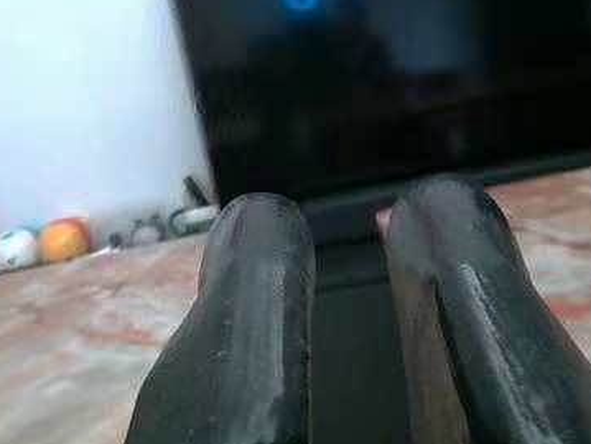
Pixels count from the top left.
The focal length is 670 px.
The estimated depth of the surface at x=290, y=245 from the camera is 87 millimetres.
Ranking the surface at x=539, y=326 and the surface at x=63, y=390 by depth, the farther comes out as the surface at x=63, y=390.
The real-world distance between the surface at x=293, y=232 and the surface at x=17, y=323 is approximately 706 millimetres.
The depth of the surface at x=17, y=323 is 722 millimetres.
